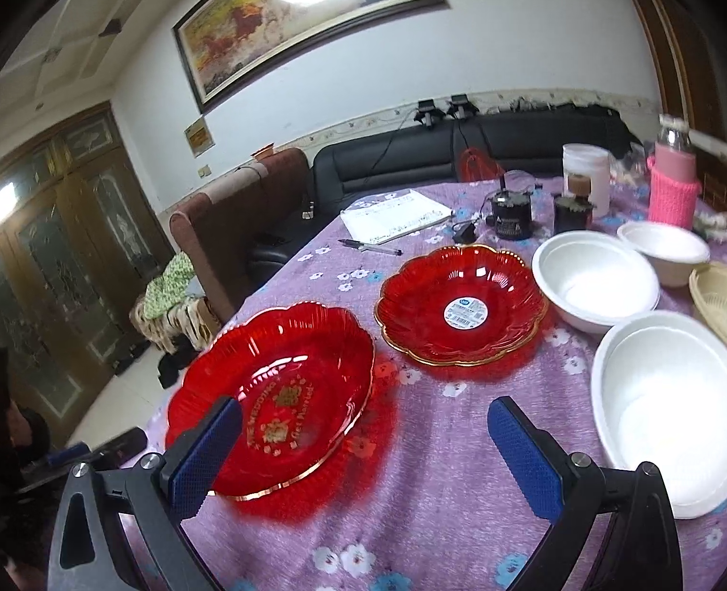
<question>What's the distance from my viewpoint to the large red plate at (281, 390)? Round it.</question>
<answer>around 26 cm</answer>
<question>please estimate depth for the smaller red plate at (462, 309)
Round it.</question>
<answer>around 28 cm</answer>
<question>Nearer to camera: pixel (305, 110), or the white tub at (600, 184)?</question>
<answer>the white tub at (600, 184)</answer>
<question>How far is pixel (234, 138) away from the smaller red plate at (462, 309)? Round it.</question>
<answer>around 226 cm</answer>
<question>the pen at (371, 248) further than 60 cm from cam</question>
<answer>no</answer>
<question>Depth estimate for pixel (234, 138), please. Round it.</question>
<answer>around 185 cm</answer>
